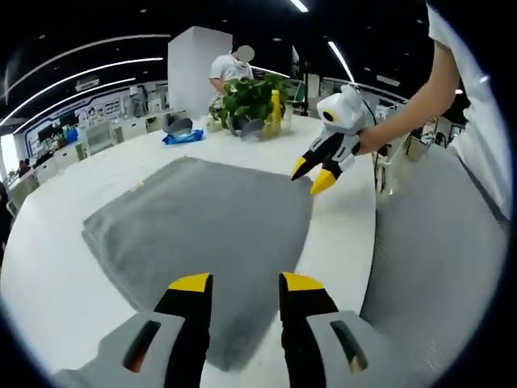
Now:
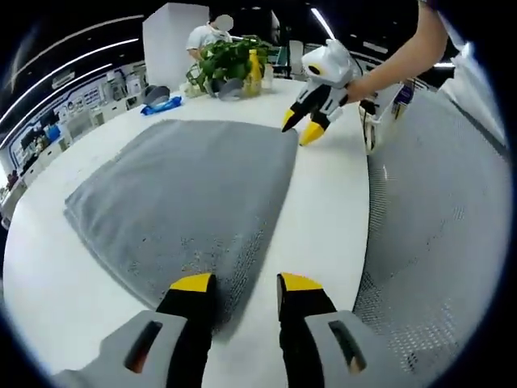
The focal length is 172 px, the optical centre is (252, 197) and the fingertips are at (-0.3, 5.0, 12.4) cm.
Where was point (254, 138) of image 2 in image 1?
[272, 191]
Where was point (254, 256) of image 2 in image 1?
[267, 305]
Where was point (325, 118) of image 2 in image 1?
[336, 166]
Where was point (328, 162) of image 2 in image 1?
[338, 220]
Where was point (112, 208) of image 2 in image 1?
[133, 240]
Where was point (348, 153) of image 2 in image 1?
[358, 209]
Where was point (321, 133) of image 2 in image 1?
[333, 182]
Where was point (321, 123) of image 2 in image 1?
[333, 171]
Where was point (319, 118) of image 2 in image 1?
[331, 166]
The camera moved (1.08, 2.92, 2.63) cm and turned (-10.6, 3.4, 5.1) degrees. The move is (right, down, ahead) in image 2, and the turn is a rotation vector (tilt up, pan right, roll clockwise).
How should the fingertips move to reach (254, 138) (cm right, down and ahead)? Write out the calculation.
In image 1: (272, 191)
Lens distortion: too large to triangulate
Depth by eye ≈ 29.6 cm
Right of the camera ≈ 0.3 cm
Down from the camera ≈ -10.5 cm
Offset = (right, down, depth) - fingertips = (0.3, -10.5, 29.6) - (-0.3, 5.0, 12.4) = (0.6, -15.5, 17.2) cm
Between the fingers? no
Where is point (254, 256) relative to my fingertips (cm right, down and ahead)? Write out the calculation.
In image 1: (267, 305)
Lens distortion: too large to triangulate
Depth by eye ≈ 13.8 cm
Right of the camera ≈ 0.2 cm
Down from the camera ≈ 5.0 cm
Offset = (right, down, depth) - fingertips = (0.2, 5.0, 13.8) - (-0.3, 5.0, 12.4) = (0.5, 0.0, 1.4) cm
Between the fingers? maybe
